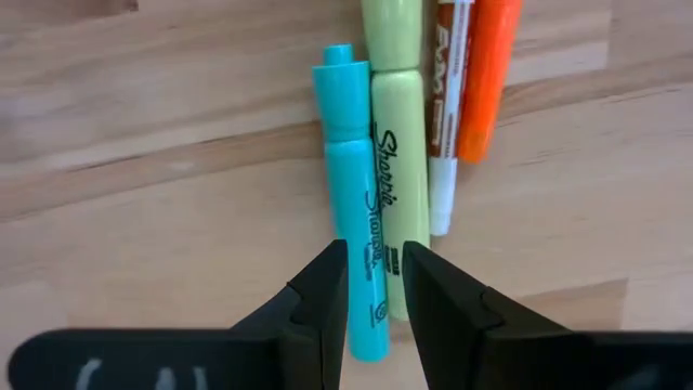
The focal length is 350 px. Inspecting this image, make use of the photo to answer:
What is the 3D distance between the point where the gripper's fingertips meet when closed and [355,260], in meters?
0.028

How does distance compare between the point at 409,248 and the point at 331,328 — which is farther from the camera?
the point at 409,248

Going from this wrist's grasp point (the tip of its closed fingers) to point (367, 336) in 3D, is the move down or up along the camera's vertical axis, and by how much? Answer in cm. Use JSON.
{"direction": "down", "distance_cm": 4.1}

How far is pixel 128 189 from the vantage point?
0.134 metres

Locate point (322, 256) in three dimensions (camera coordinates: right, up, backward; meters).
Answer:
(-0.007, -0.015, -0.092)

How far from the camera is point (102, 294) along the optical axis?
152mm

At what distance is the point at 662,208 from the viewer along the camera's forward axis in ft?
0.514

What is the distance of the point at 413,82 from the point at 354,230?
5.5 centimetres

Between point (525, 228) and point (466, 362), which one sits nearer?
point (466, 362)

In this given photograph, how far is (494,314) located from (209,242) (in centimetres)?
11.9

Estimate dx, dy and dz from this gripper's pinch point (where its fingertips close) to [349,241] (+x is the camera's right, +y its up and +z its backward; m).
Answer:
(-0.010, 0.003, -0.023)

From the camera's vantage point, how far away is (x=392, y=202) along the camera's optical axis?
0.129m

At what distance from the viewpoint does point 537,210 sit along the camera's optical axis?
152mm

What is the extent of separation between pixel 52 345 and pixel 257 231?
0.113 metres

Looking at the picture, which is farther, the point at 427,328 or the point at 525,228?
the point at 525,228

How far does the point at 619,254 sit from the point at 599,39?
0.100 metres

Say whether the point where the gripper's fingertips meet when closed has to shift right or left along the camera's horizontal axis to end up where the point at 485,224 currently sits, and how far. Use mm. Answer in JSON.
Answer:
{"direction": "right", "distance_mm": 49}

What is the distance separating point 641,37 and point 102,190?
0.686 ft

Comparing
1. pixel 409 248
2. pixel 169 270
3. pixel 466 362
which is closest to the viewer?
pixel 466 362

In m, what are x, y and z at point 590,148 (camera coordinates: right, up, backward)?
(0.099, 0.020, -0.142)

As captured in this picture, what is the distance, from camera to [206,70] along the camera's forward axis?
120 mm

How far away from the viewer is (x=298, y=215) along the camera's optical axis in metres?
0.144

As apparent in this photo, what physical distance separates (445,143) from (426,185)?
0.67 inches

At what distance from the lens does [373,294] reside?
14.3cm

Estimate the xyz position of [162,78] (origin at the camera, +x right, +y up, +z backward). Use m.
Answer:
(-0.064, 0.041, -0.120)

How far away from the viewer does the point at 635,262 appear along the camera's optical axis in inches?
6.61

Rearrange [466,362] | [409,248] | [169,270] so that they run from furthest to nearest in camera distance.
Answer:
[169,270], [409,248], [466,362]
